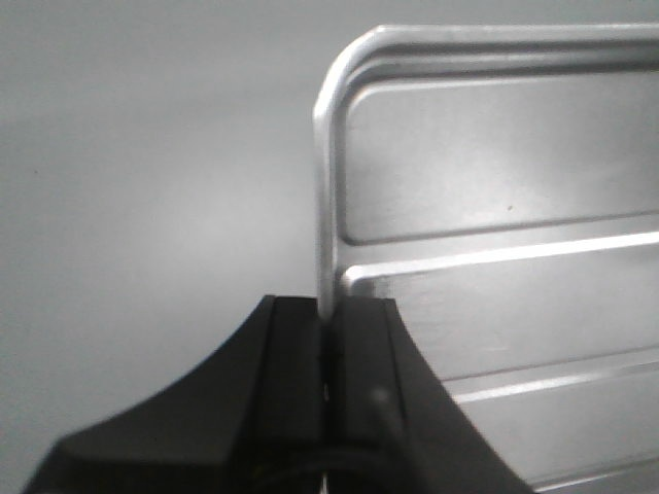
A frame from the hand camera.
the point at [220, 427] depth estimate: 6 cm
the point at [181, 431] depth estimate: 6 cm
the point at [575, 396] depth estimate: 17 cm
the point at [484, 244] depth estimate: 15 cm
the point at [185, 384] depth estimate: 8 cm
